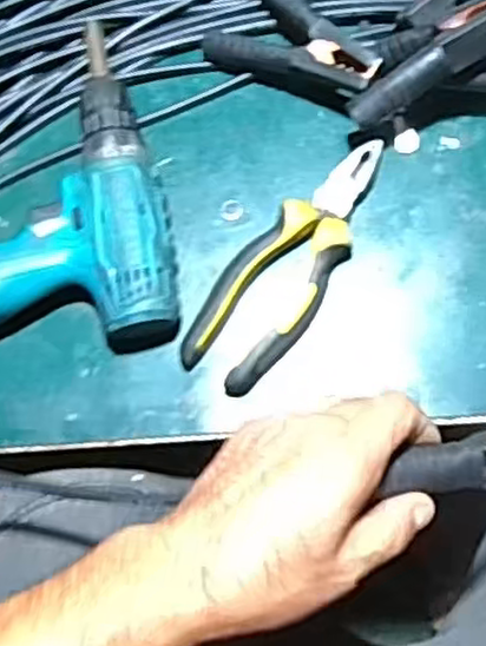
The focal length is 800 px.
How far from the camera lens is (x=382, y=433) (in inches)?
15.53

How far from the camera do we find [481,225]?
558 millimetres

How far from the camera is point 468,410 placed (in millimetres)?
529

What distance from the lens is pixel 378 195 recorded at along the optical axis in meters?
0.569

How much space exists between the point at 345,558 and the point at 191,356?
190 millimetres

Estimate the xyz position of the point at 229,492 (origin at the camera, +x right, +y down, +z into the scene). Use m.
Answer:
(-0.004, 0.074, 0.389)

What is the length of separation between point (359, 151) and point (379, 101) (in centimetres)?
4.5

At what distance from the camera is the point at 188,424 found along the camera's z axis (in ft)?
1.777

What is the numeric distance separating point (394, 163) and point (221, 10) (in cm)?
18.4

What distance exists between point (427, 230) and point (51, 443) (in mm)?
286

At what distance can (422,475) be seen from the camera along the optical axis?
42.2 cm

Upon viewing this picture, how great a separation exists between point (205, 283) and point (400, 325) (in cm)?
13.7

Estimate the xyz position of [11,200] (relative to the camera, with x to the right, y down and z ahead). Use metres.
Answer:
(-0.164, -0.090, 0.590)

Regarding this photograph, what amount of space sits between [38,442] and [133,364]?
7.3 centimetres

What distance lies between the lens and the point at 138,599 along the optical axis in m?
0.358

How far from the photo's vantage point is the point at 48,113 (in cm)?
59.9

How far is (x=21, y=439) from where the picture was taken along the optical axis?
0.545m

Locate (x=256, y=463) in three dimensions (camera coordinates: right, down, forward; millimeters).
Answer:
(8, 64, 398)
